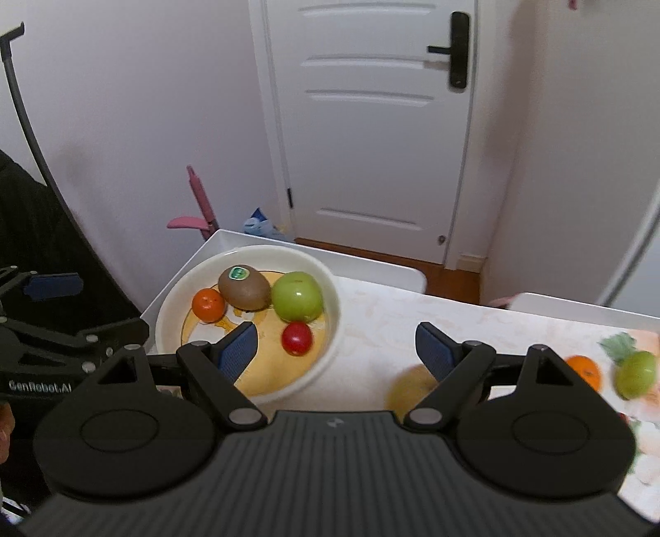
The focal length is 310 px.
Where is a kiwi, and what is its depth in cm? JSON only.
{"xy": [243, 286], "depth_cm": 31.1}
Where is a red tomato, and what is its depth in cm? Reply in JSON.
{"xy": [296, 336], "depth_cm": 27.4}
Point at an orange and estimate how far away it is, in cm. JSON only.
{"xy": [583, 366], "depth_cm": 20.3}
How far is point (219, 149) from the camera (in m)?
0.992
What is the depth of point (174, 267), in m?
0.897
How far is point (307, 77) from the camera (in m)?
1.031
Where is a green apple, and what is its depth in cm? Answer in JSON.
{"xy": [296, 297], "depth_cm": 28.8}
